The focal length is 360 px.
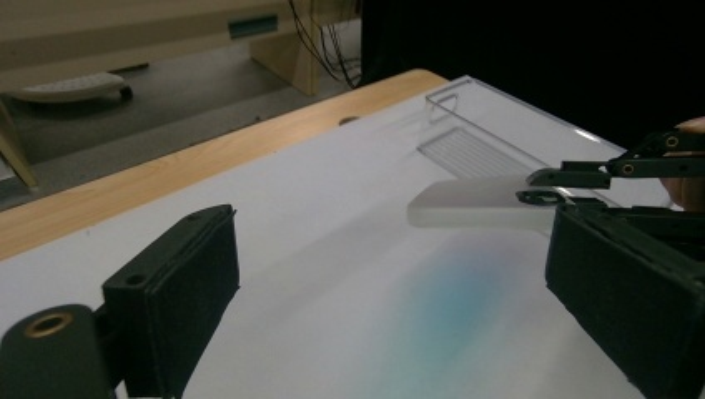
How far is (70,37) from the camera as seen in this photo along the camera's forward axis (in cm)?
105.6

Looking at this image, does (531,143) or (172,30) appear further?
(172,30)

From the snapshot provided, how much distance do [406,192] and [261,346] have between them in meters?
0.224

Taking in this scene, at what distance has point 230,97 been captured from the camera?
1714mm

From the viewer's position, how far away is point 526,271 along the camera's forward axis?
33.9 centimetres

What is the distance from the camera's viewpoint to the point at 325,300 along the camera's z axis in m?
0.303

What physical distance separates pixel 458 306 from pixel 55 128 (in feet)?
5.714

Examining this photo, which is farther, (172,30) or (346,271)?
(172,30)

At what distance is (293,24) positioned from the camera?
1.500 m

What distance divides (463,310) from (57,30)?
1.322 metres

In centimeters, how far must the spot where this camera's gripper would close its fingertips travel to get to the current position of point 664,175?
16.6

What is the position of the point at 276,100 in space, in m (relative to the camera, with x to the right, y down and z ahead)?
(-0.364, -0.474, 1.724)

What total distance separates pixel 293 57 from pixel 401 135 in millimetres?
1410

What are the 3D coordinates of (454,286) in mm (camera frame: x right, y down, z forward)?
(91, 78, 322)

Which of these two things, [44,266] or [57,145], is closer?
[44,266]

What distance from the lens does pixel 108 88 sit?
5.032 ft

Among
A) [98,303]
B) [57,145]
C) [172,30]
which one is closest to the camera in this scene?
[98,303]

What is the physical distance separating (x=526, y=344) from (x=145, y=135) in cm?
156.5

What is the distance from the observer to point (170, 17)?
47.01 inches

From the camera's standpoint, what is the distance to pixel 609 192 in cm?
42.8

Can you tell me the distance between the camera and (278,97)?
175.1 centimetres

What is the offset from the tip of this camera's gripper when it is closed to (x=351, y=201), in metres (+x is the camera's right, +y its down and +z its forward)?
(-0.011, -0.005, 0.278)

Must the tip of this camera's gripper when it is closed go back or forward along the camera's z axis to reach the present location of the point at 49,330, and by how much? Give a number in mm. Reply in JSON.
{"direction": "back", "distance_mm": 56}

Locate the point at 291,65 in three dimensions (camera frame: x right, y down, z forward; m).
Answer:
(-0.298, -0.654, 1.757)

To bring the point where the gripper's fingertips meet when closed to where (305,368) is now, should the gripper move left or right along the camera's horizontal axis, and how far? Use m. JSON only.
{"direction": "left", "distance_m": 0.044}

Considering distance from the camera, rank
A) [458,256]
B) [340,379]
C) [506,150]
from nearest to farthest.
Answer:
[340,379] < [458,256] < [506,150]

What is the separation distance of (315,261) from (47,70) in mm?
1231
